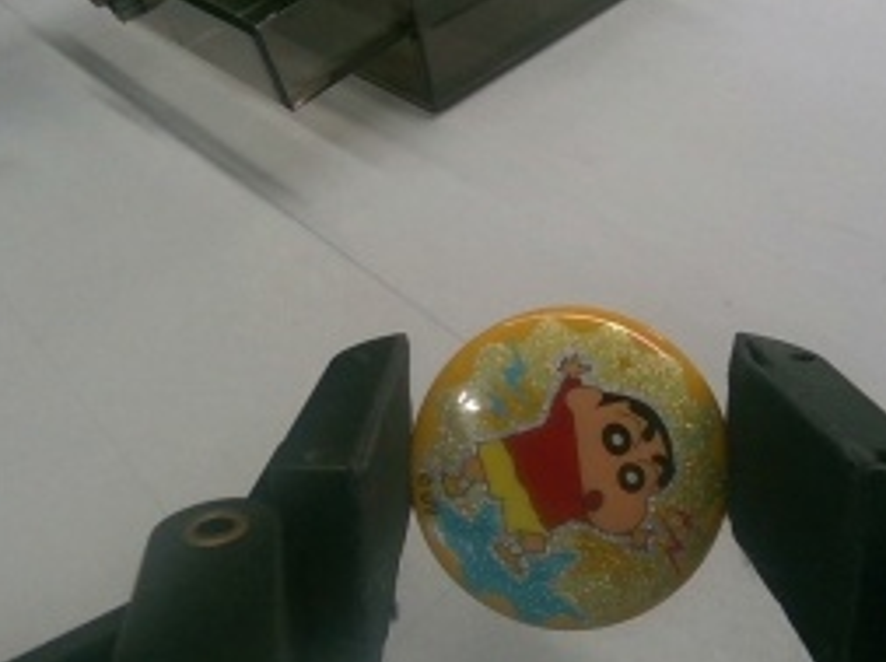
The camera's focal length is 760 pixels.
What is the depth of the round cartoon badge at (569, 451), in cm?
8.8
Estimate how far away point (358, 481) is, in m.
0.07
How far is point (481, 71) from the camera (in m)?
0.31
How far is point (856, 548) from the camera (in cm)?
7.2
